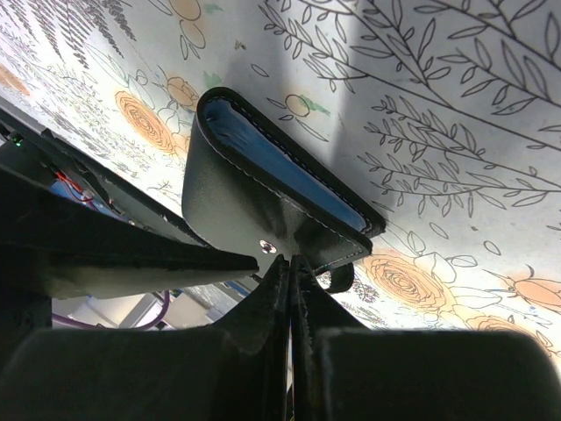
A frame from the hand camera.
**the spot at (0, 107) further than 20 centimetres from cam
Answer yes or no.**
Yes

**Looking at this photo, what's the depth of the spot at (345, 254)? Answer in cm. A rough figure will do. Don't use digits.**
Thirteen centimetres

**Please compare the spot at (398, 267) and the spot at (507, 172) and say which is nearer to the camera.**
The spot at (507, 172)

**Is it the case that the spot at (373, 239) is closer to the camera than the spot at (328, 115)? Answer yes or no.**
No

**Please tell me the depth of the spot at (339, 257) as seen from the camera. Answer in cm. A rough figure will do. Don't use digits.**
Fourteen centimetres

